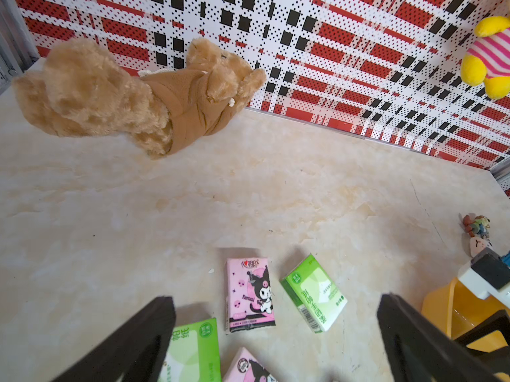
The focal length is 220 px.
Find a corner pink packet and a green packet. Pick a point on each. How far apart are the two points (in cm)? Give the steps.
Corner pink packet: pixel (249, 300), depth ≈ 25.2 cm
Green packet: pixel (319, 301), depth ≈ 27.6 cm
Difference in the image plane ≈ 8.5 cm
Depth difference = 27.6 - 25.2 = 2.4 cm
Distance = √(difference in the image plane² + depth difference²) = √(8.5² + 2.4²) = 8.8 cm
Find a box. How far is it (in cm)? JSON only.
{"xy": [251, 366], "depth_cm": 22.1}
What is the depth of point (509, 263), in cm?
24.9
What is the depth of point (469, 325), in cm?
36.0
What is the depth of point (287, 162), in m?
0.431
